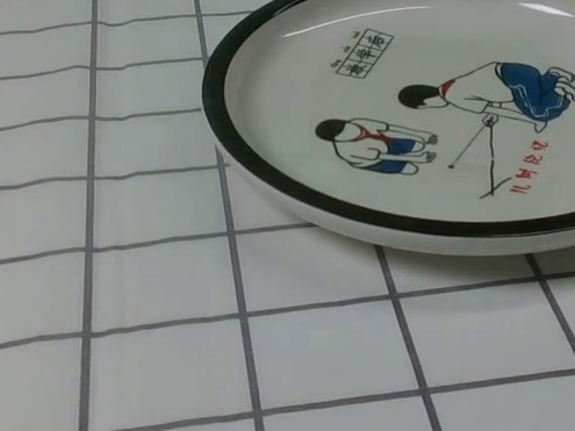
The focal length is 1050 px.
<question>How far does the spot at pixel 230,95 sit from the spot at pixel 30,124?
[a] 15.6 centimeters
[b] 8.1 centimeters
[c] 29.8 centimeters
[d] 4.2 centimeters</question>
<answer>[b] 8.1 centimeters</answer>
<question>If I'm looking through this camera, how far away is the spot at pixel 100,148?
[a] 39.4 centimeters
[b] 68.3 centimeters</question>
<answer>[a] 39.4 centimeters</answer>
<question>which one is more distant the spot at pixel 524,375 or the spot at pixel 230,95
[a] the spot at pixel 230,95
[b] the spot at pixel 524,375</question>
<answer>[a] the spot at pixel 230,95</answer>
